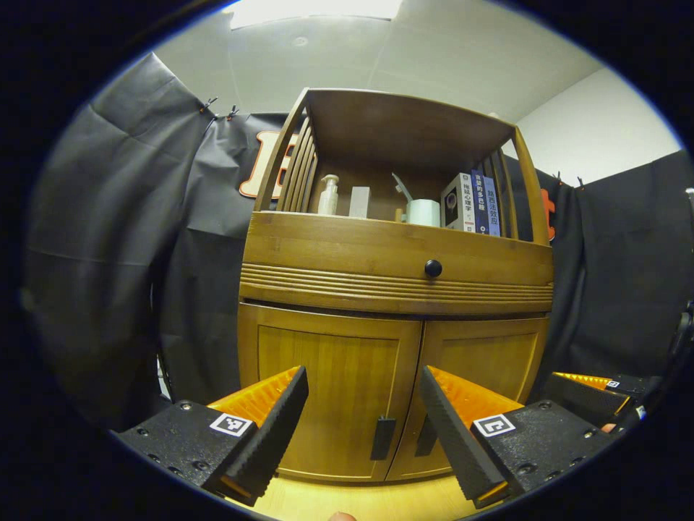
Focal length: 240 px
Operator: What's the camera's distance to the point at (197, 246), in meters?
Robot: 0.597 meters
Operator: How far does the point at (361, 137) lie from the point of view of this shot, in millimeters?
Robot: 615 millimeters
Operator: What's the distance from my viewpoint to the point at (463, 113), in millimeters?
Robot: 414 millimeters
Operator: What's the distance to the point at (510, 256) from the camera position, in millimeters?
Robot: 305 millimeters
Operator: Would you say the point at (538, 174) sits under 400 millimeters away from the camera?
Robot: no
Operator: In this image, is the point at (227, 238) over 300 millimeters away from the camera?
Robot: yes
